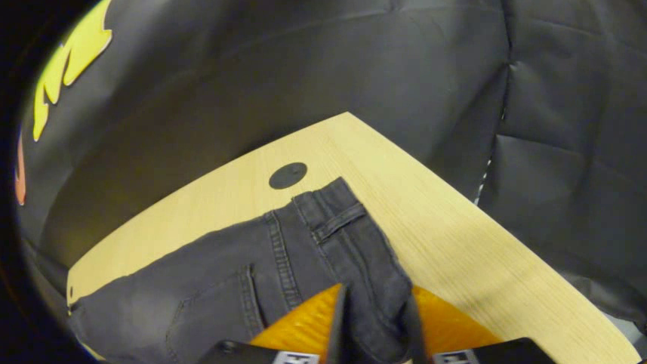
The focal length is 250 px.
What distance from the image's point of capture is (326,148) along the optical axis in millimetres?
373

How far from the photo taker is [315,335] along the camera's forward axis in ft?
0.27

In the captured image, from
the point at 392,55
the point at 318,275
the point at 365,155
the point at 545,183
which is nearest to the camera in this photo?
the point at 318,275

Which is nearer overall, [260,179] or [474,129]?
[260,179]

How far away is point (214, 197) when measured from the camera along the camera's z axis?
1.228 ft

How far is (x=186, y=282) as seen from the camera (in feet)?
0.71

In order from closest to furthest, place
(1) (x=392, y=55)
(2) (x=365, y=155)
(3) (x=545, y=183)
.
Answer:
(2) (x=365, y=155) < (1) (x=392, y=55) < (3) (x=545, y=183)

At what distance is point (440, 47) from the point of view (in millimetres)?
373

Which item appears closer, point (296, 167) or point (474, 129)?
point (296, 167)

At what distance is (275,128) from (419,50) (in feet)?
1.07

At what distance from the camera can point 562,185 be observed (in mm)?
412

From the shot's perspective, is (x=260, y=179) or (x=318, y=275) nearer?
(x=318, y=275)

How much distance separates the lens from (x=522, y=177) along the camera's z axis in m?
0.52

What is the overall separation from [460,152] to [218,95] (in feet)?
1.83

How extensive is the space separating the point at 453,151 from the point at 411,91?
210 millimetres

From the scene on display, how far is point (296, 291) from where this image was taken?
0.566ft

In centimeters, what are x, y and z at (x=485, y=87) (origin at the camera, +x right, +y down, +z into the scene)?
(35.3, -25.5, 42.2)

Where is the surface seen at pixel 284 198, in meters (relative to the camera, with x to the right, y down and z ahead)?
(-0.050, 0.023, 0.304)

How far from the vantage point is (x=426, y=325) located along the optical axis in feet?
0.26

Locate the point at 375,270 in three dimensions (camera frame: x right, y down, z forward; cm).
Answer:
(3.6, 7.3, 16.3)

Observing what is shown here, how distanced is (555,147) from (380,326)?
619 mm

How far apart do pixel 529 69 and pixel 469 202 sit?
46.4cm

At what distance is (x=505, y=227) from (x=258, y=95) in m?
0.87
